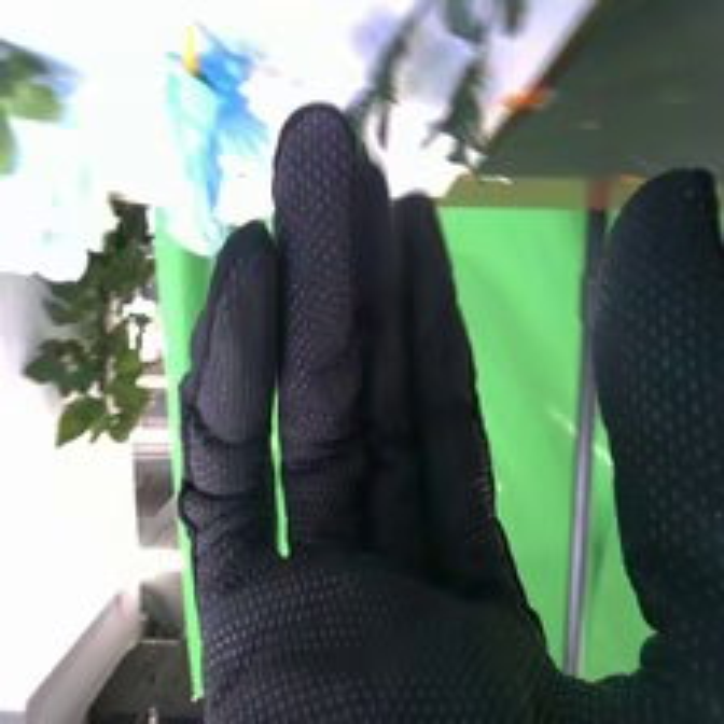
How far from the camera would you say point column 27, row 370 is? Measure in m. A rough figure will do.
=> About 2.25 m from the camera.
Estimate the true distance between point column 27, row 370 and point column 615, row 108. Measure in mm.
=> Around 3043 mm, point to point.
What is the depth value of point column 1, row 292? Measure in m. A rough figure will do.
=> About 2.11 m.
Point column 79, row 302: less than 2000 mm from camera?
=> No
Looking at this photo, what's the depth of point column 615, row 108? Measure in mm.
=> 146 mm or so.
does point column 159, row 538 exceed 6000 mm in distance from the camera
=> No
